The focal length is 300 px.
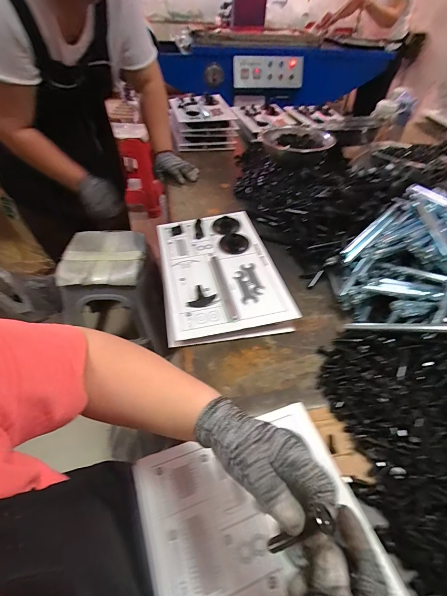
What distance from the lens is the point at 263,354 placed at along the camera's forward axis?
0.512 metres

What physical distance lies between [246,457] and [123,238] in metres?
1.142

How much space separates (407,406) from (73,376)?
1.392 ft

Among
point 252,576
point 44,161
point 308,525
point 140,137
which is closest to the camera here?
point 308,525

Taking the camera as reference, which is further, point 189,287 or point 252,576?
point 189,287

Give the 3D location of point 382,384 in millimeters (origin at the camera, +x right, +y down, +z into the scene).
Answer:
(230, 126, 430)

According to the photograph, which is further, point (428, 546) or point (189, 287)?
point (189, 287)

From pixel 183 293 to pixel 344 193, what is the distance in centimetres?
45.4

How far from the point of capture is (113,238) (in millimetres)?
1208

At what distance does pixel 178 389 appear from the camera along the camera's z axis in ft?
0.975

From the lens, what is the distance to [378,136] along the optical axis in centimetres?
108.6

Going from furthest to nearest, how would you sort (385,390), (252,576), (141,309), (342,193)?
(141,309)
(342,193)
(385,390)
(252,576)

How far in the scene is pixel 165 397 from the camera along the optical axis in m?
0.291

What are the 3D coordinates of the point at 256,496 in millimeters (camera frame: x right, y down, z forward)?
(25, 147, 219)

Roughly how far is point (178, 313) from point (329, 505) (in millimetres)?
385

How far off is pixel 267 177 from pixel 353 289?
1.626 feet

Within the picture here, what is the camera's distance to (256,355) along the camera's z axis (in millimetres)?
510

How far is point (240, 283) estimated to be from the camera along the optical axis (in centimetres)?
60.3

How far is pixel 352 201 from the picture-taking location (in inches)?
27.37

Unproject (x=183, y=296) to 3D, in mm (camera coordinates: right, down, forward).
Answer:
(-77, -4, 574)

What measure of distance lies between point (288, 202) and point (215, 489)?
690mm

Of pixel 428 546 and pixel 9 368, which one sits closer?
pixel 9 368

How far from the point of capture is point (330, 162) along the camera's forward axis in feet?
3.171
